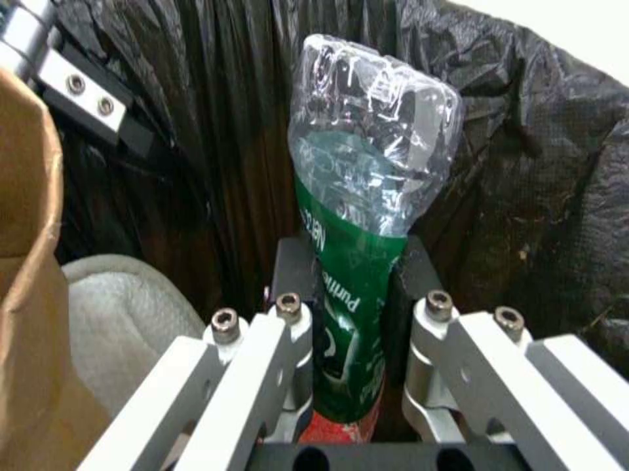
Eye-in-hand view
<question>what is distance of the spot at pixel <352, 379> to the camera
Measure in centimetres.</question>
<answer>11.2 cm</answer>
